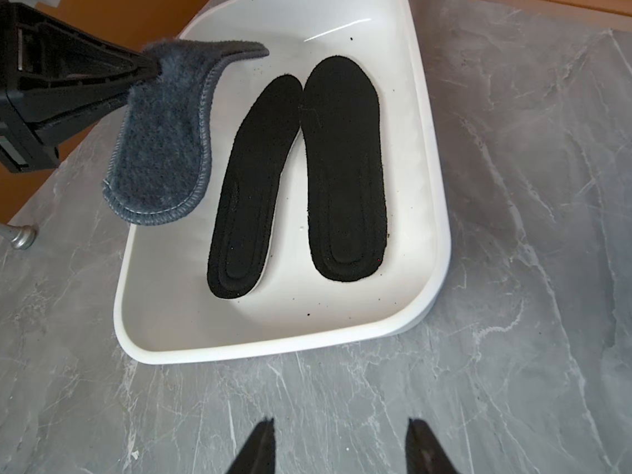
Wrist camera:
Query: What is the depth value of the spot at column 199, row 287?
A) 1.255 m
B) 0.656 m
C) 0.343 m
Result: C
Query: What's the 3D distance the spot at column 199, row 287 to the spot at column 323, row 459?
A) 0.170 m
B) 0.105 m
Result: A
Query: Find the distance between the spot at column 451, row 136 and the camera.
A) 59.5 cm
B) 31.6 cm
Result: B
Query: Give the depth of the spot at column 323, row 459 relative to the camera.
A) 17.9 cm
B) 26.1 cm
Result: B
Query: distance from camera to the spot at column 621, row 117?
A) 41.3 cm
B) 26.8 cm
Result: B
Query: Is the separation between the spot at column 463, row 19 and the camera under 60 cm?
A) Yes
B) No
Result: A
